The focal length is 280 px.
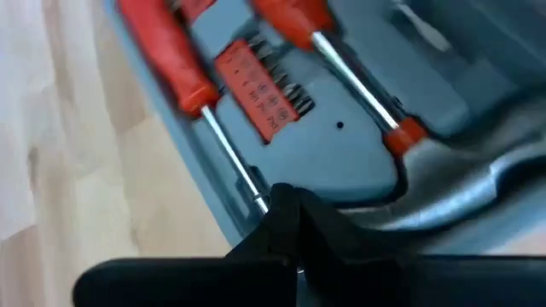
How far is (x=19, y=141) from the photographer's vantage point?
177 mm

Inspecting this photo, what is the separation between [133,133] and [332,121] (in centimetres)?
10.2

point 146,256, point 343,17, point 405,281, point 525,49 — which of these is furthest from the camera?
point 146,256

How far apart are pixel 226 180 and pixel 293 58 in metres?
0.06

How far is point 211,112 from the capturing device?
120 mm

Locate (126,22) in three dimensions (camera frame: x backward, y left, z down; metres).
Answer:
(-0.126, 0.068, -0.061)

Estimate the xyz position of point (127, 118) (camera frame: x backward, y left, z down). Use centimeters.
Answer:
(-14.6, 7.8, -1.9)

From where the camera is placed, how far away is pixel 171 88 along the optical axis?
12.4 centimetres

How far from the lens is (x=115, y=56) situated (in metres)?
0.15

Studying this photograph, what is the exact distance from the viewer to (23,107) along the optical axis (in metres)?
0.18

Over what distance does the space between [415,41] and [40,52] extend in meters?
0.22

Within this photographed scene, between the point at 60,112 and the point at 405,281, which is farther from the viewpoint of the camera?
the point at 60,112

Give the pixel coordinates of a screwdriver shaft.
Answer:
(231,158)

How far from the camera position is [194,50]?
0.409 ft

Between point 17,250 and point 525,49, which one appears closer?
point 525,49

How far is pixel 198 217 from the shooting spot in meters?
0.13

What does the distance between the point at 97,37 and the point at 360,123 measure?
6.17 inches

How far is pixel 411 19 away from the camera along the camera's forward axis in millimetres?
102
